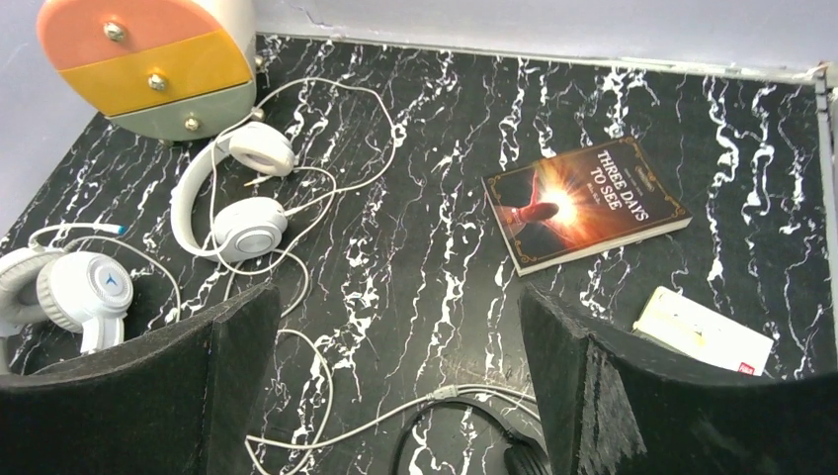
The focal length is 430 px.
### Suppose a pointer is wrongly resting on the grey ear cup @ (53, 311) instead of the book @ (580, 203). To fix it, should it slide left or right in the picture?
right

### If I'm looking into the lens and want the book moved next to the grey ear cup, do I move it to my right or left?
right

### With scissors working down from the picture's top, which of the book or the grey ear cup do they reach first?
the book

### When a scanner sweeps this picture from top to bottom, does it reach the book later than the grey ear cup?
no

